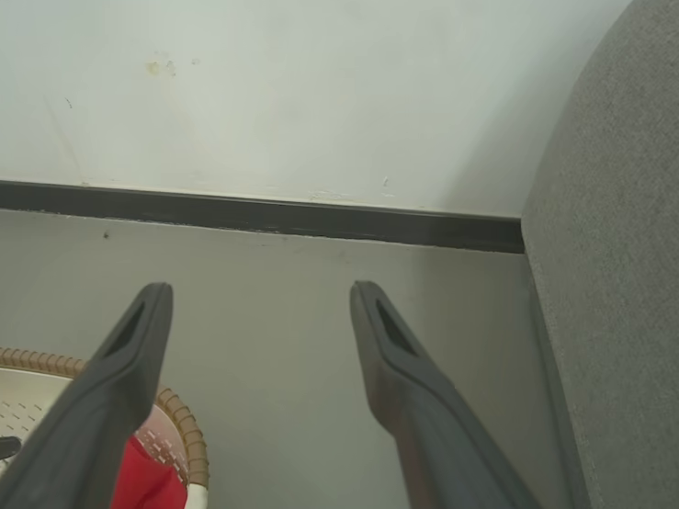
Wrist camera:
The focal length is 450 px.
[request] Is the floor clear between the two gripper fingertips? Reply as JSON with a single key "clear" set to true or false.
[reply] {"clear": true}
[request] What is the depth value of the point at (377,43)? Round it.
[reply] 42 cm
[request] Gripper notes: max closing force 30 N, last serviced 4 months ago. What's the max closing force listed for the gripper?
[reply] 30 N
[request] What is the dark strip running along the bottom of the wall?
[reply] It's a baseboard.
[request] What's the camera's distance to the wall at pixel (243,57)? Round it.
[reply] 44 cm
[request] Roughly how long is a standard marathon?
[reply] A marathon is about 42.2 km long.
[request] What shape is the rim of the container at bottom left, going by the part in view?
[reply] The visible part of the rim is curved and rounded.
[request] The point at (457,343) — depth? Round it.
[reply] 46 cm
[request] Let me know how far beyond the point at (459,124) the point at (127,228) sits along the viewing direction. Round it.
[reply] 13 cm
